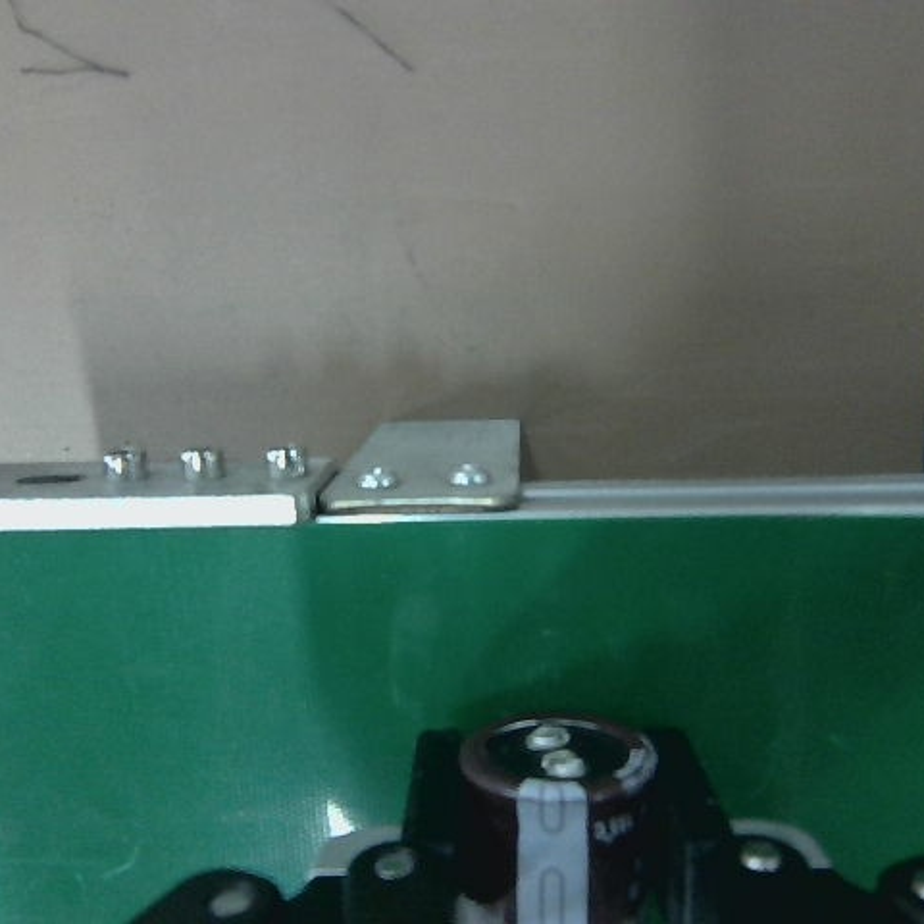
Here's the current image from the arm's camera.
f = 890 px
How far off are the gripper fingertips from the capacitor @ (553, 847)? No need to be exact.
Distance is 3 centimeters.

